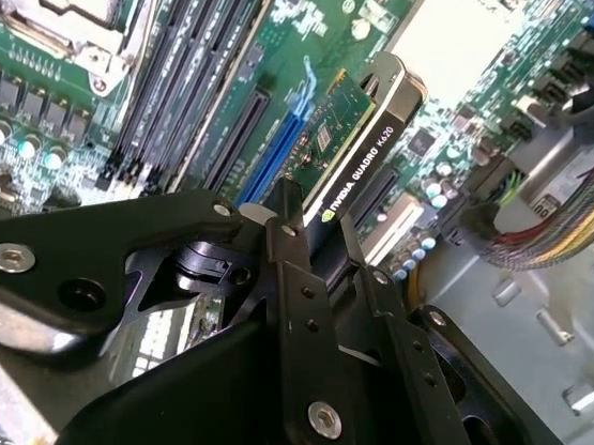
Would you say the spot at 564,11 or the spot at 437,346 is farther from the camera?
The spot at 564,11.
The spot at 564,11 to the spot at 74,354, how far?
Approx. 23.9 cm.
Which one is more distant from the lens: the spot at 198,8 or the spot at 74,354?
The spot at 198,8.
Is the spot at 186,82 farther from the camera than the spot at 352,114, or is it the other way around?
The spot at 186,82.
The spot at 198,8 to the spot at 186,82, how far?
Approx. 3.3 cm.
